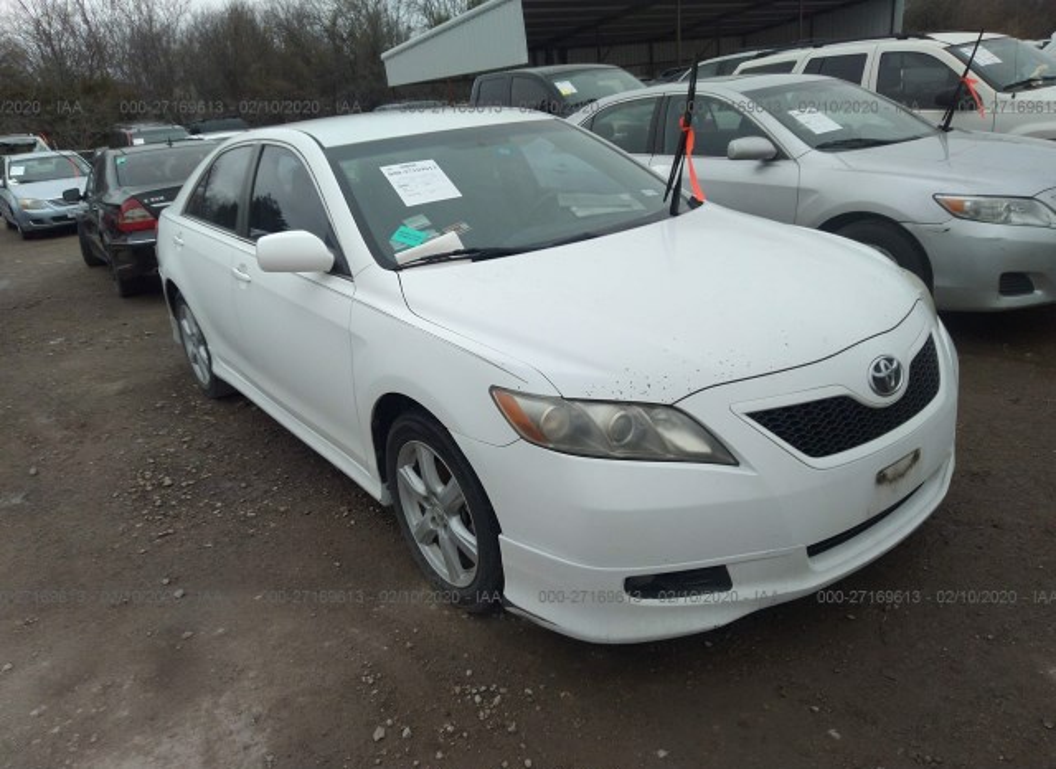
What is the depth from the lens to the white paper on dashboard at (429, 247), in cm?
291.4
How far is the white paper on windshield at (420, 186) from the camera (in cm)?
319.3
